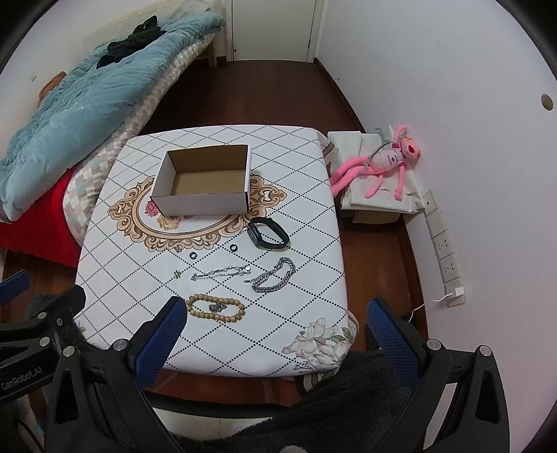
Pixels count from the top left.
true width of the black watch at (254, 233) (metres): 0.066
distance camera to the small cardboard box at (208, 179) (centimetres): 42.7
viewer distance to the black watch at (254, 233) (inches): 13.8
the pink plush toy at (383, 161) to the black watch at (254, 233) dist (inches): 27.0
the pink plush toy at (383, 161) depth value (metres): 0.754
